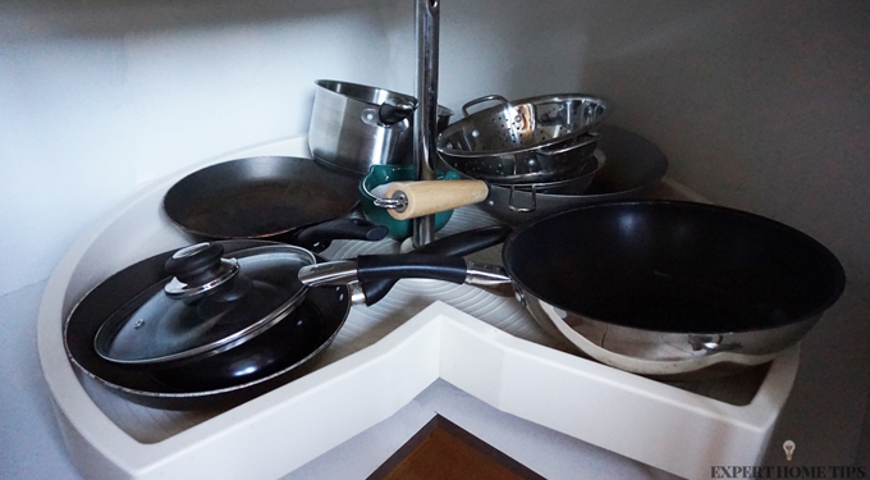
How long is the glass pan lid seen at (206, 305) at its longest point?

approx. 7.9 inches

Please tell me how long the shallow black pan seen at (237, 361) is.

approx. 15.3 inches

